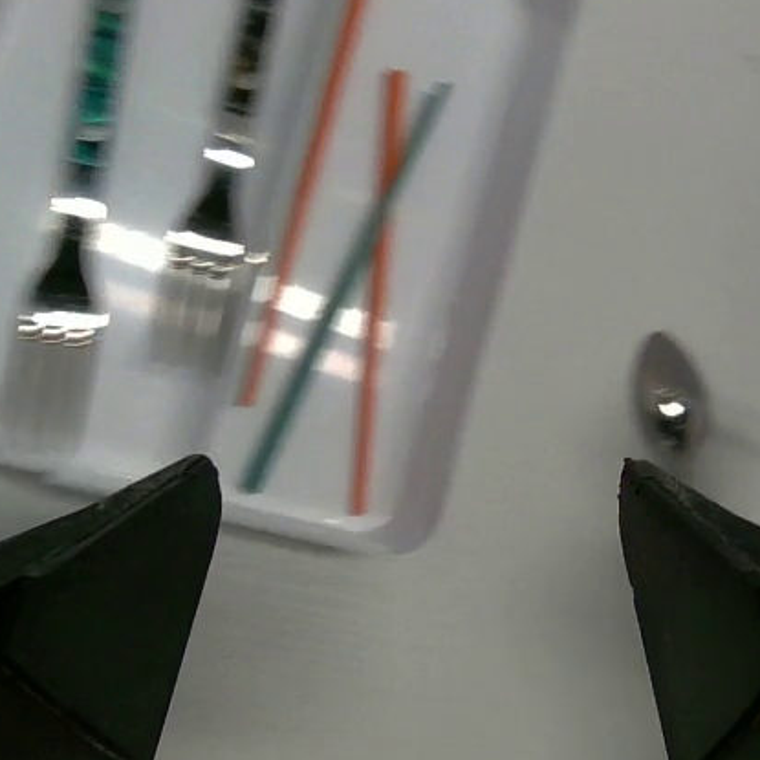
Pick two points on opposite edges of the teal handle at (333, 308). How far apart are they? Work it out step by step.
Real size ≈ 19.5 cm
Endpoints: (247, 492), (440, 85)
Size in pixels = √((440 − 247)² + (492 − 85)²) = 450 px
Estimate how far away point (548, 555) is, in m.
0.35
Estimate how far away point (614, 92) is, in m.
0.37
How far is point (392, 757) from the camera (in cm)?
31.3
